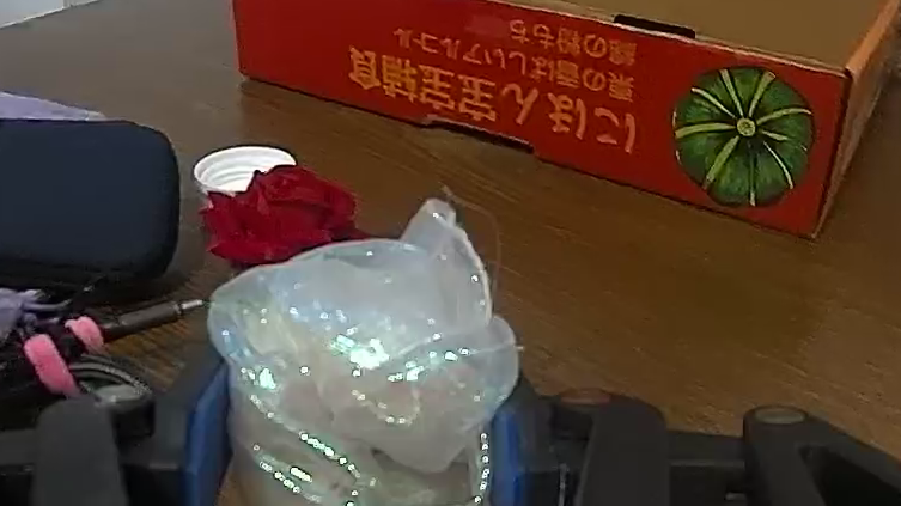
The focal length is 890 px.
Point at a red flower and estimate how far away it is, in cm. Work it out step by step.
Location: (287, 211)
Endpoints: (207, 232), (352, 196)
Size in the image = √((352 − 207)² + (232 − 196)²) = 149 px
Actual size ≈ 5.1 cm
Distance from the camera = focal length × actual size / size in the image = 890 × 5.1 / 149 = 30.5 cm
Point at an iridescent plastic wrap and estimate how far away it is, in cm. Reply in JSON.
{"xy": [373, 361], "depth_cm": 11.4}
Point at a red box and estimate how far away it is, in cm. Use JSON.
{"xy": [680, 65], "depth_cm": 32.5}
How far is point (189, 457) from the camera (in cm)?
9.5
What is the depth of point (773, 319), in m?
0.273
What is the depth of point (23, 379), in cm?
24.1
